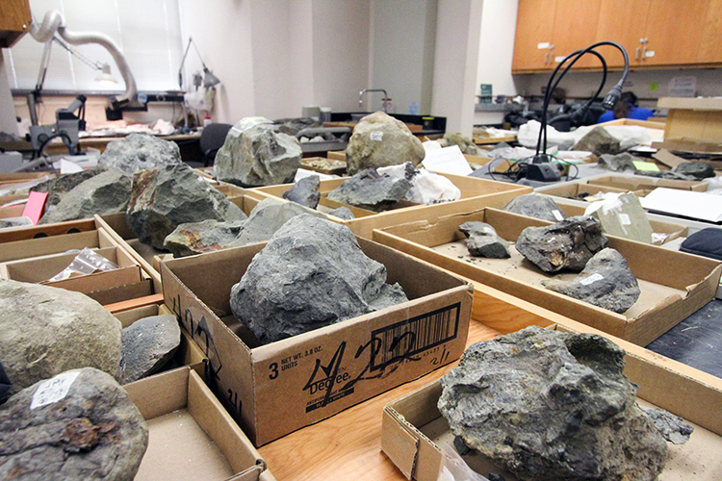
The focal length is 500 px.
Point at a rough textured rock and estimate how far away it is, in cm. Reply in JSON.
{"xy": [309, 282], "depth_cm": 53.3}
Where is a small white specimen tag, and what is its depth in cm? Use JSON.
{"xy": [53, 390], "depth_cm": 37.6}
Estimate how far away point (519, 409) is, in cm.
40.4
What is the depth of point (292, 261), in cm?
54.0
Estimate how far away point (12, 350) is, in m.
0.431
